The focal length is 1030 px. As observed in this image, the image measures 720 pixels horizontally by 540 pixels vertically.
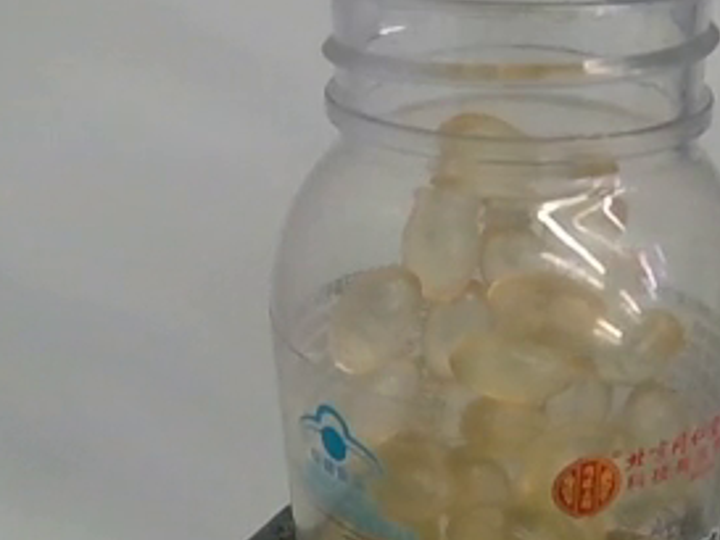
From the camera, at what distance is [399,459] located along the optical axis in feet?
0.305

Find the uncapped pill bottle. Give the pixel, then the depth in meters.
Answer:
(515, 241), 0.087 meters

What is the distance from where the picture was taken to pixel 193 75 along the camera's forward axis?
21.97 inches

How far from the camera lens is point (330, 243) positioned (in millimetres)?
95

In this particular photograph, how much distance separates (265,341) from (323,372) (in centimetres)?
38.5

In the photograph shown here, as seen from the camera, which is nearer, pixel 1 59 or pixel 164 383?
pixel 164 383

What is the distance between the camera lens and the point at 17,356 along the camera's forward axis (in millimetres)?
501

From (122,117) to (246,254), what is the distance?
0.107 metres

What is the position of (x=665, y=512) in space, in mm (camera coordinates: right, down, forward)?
(29, 23, 93)

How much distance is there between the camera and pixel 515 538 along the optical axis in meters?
0.090

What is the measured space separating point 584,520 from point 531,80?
39mm

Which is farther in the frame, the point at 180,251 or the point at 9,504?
the point at 180,251

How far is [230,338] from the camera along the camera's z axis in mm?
483

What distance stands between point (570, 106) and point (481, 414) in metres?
0.027

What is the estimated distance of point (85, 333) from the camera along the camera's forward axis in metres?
0.499

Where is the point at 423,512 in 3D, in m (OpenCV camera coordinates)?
(0.006, 0.022, 0.093)

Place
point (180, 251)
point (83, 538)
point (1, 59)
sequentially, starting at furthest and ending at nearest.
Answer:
point (1, 59), point (180, 251), point (83, 538)

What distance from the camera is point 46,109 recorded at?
1.855 ft
